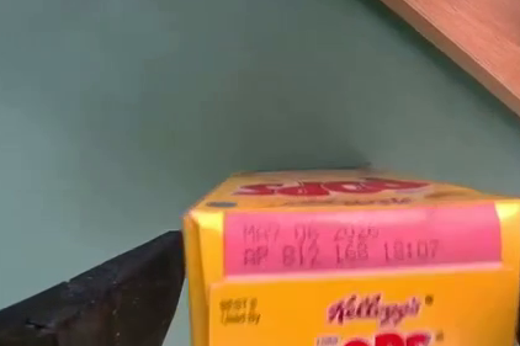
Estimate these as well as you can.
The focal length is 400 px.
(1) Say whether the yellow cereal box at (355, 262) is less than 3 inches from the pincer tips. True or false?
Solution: true
